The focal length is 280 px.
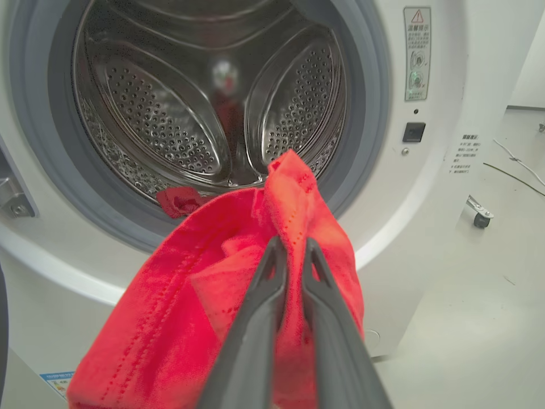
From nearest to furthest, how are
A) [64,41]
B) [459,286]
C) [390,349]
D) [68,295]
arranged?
[64,41]
[68,295]
[390,349]
[459,286]

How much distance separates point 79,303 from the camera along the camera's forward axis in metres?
0.313

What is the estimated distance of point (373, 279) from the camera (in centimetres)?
35.1

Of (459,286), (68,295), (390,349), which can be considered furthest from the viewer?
(459,286)

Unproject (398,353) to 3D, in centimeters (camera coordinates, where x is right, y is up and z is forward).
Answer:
(26.7, -31.7, 54.8)

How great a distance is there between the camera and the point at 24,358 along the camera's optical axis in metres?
0.363

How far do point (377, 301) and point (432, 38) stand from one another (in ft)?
1.063

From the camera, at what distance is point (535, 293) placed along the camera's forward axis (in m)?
0.699

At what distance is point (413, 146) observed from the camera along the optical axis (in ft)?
0.870

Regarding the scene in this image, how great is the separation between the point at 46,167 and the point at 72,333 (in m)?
0.214

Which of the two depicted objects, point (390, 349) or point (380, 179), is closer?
point (380, 179)

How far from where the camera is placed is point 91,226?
285 millimetres

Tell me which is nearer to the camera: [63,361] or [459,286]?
[63,361]

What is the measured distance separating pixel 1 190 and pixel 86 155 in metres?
0.069

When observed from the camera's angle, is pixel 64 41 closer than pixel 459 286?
Yes

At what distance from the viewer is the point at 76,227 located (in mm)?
282

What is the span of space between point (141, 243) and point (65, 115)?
0.133 m

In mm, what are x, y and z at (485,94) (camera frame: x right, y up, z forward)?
(193, 101, 233)

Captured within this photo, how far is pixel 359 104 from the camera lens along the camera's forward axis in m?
0.269

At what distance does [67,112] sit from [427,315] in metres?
0.765

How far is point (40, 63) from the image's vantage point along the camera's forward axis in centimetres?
20.7

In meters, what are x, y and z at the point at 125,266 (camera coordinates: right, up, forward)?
(-0.157, -0.067, 0.307)

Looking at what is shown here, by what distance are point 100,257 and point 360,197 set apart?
0.280 m
